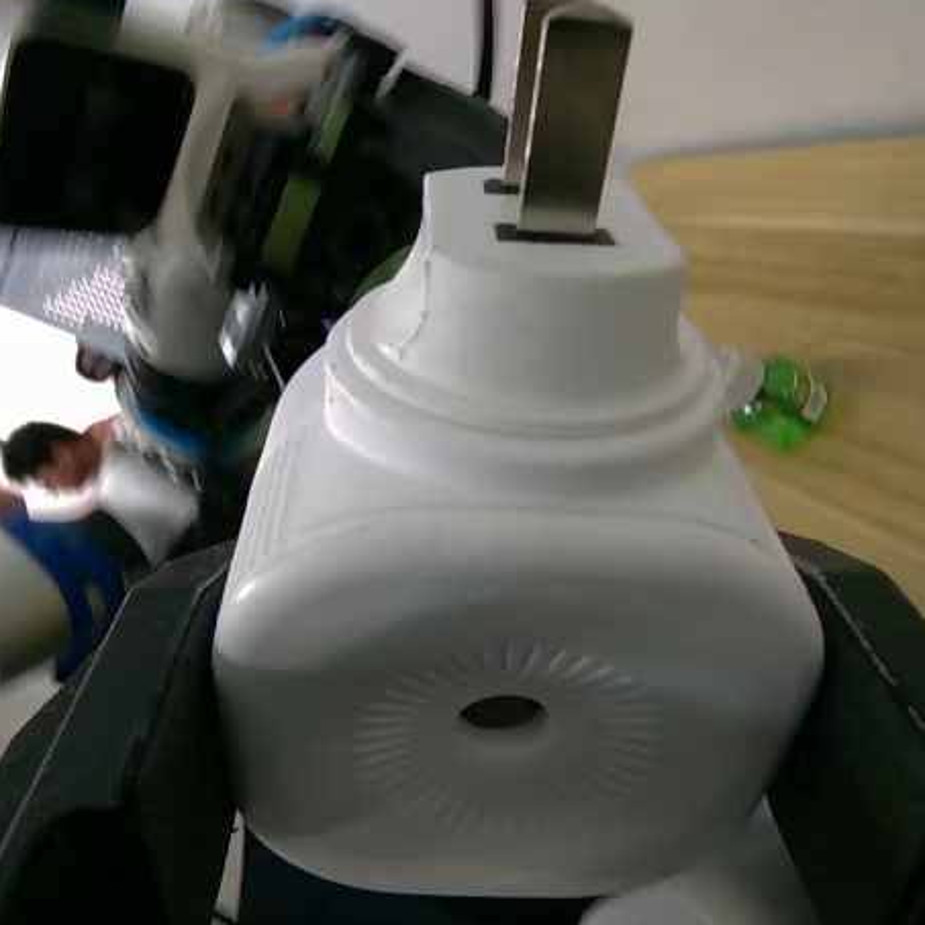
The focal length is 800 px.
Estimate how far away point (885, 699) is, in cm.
6.4
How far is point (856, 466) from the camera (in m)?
0.415
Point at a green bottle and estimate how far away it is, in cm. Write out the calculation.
Location: (783, 413)
Endpoints: (761, 439), (805, 370)
Size in pixels = sqrt((805 - 761)^2 + (439 - 370)^2) = 82 px
Actual size: about 4.3 cm
Depth = focal length * actual size / size in pixels = 800 * 4.3 / 82 = 42.0 cm
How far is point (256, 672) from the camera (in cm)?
6.9
